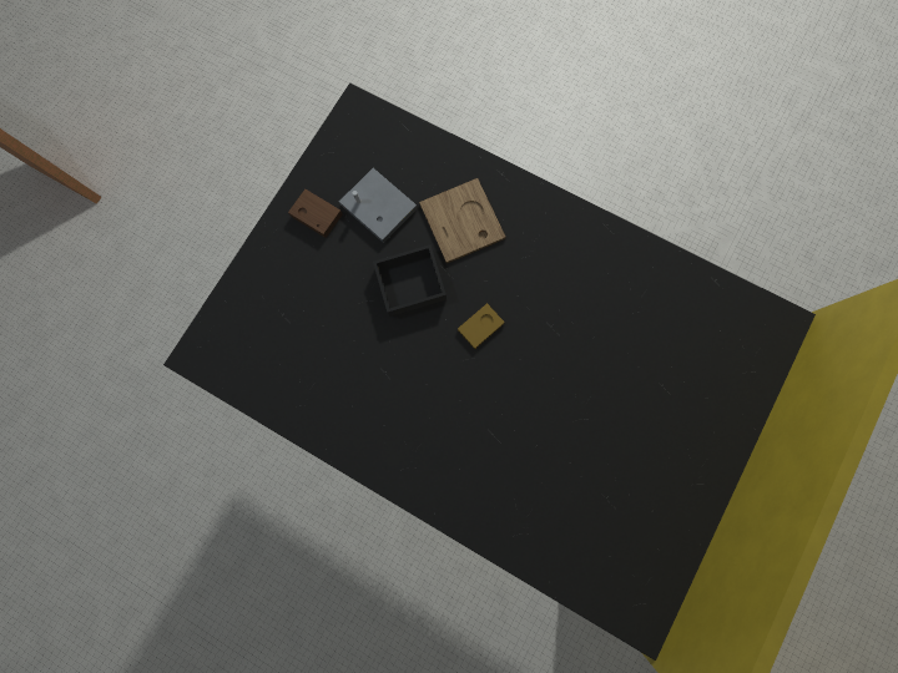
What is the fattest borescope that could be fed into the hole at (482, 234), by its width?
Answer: 1.8 centimeters
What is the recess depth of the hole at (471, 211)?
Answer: 0.3 centimeters
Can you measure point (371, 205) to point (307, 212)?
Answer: 12.5 centimeters
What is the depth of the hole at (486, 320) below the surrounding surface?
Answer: 0.4 centimeters
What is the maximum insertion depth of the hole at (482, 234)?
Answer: 0.8 centimeters
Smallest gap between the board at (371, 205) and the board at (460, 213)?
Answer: 0.8 centimeters
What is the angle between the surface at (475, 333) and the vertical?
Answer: 90°
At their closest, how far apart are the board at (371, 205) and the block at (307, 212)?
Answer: 1.1 centimeters
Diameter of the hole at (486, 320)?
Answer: 2.5 centimeters
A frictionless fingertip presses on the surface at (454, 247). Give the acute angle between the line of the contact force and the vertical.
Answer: 0°
